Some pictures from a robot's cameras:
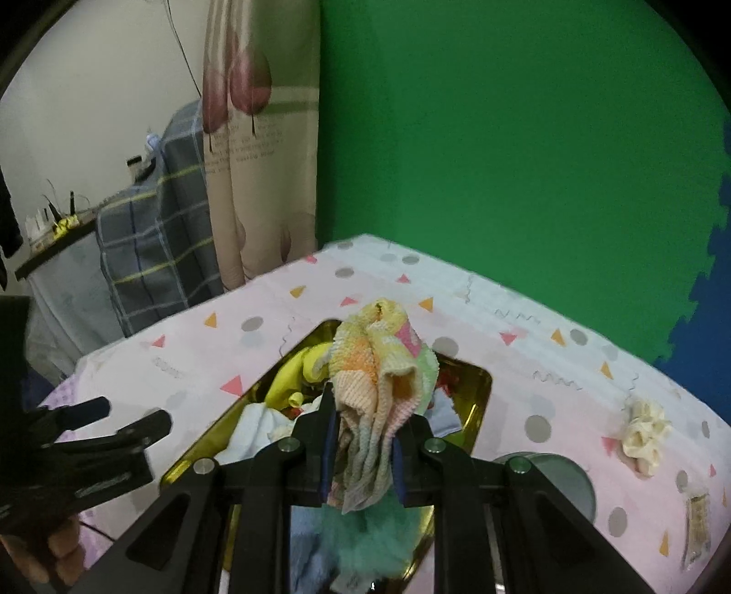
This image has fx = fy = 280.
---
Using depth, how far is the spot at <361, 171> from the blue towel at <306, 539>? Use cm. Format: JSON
{"estimate_cm": 60.6}

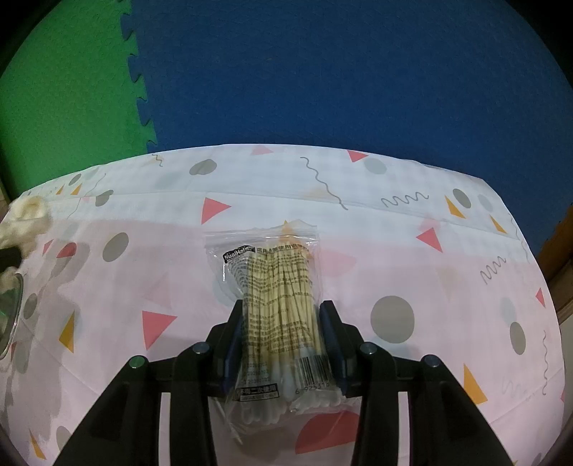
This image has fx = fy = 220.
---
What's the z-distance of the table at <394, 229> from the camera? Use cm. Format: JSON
{"estimate_cm": 16.4}

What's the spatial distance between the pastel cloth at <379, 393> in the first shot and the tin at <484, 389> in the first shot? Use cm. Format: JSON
{"estimate_cm": 16.0}

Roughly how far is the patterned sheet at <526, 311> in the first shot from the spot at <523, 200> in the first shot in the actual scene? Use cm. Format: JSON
{"estimate_cm": 16.3}

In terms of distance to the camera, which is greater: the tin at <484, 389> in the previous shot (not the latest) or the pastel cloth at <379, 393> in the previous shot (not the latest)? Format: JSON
{"estimate": "tin"}

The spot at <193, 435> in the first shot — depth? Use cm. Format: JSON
{"estimate_cm": 21.9}

